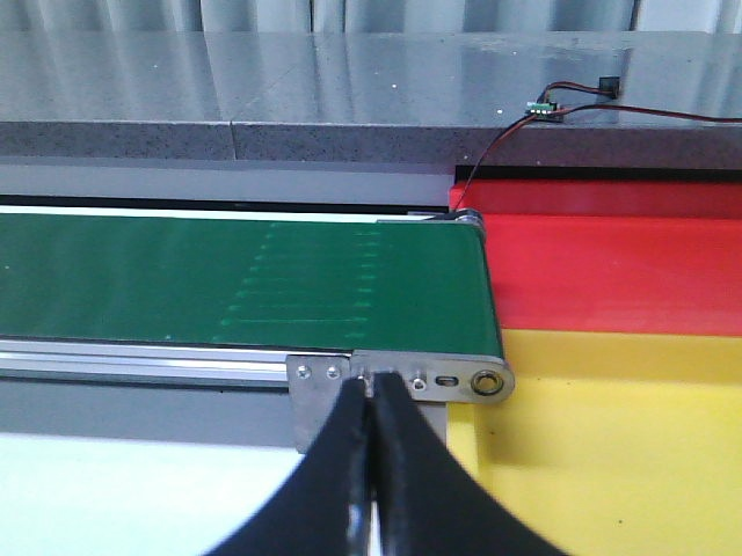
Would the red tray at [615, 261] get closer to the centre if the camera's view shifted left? No
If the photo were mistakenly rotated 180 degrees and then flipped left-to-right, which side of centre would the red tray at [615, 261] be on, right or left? Right
